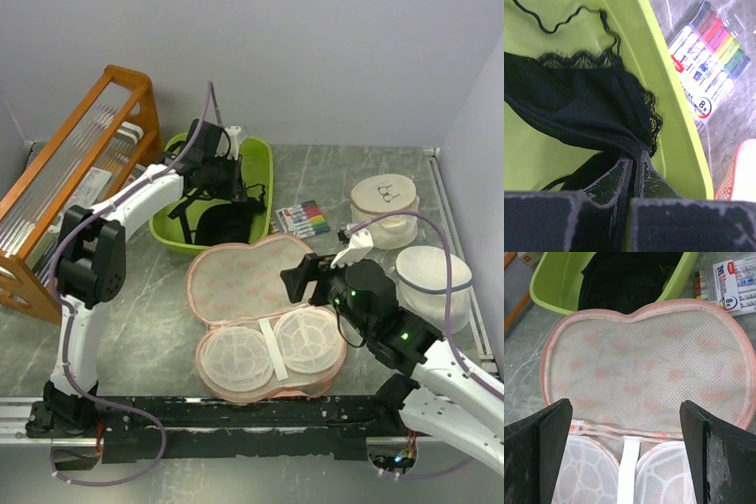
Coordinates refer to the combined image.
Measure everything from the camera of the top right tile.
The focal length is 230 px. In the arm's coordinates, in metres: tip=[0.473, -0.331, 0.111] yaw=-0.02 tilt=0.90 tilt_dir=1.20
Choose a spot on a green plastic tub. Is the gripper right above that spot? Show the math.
Green plastic tub: pixel (680, 136)
Going straight down, the gripper lands at: (605, 138)
Offset right in the picture ~ 0.053 m
Offset up in the picture ~ 0.006 m
Picture right, in the arm's axes = (cos(yaw), sin(yaw)) = (cos(-0.02), sin(-0.02)) = (1.000, -0.020)
Picture up, in the arm's axes = (-sin(yaw), cos(yaw)) = (0.020, 1.000)
Move = offset right * picture right + offset up * picture up = 0.053 * (1.000, -0.020) + 0.006 * (0.020, 1.000) = (0.053, 0.005) m
Goal = tip + move = (0.473, -0.331) + (0.053, 0.005) = (0.526, -0.326) m
Length of the move = sqrt(0.053**2 + 0.005**2) = 0.053 m
Lined up (within 0.02 m)? 0.053 >= 0.02, so no
